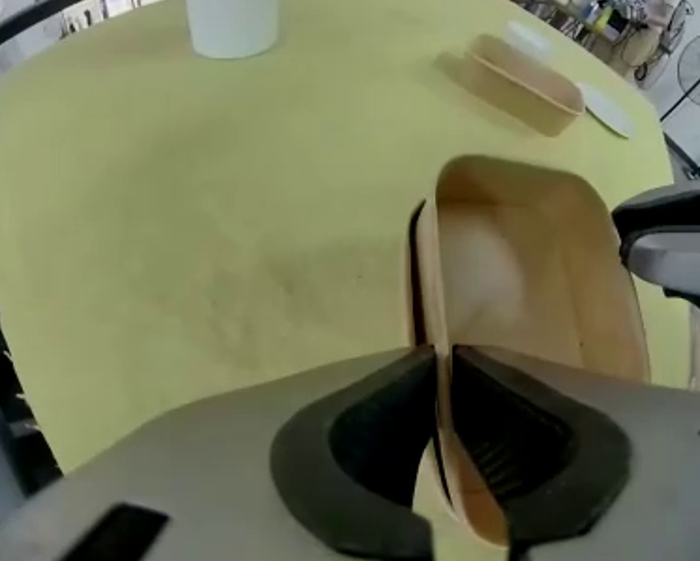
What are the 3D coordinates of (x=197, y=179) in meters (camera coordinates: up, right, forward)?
(0.063, -0.108, 0.188)

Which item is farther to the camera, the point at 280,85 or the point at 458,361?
the point at 280,85

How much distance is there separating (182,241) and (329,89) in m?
0.18

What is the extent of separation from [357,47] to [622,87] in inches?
28.49

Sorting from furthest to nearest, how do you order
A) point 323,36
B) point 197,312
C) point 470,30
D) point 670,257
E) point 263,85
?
point 470,30 > point 323,36 > point 263,85 > point 197,312 > point 670,257

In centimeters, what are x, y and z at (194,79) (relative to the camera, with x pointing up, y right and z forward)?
(16.8, -15.7, 21.8)

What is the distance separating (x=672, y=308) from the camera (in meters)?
0.18

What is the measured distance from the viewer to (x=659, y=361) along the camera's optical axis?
16.4 cm

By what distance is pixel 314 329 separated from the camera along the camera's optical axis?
164mm

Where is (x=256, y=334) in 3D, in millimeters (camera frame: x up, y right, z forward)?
(-30, -50, 161)

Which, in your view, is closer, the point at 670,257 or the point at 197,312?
the point at 670,257

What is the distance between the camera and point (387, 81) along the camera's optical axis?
0.802 feet

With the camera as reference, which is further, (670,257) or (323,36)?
(323,36)

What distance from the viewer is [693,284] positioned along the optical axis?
0.07 metres

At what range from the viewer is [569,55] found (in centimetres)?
38.4

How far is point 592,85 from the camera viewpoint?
13.26 inches

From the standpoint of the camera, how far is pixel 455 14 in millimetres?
352

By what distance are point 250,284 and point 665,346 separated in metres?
0.35

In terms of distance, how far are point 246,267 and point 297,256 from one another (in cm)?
3.0

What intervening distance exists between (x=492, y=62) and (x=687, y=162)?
3726 millimetres

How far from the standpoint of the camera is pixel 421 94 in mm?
243

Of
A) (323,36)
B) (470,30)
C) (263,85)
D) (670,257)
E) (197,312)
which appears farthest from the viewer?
(470,30)

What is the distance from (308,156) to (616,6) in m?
2.58
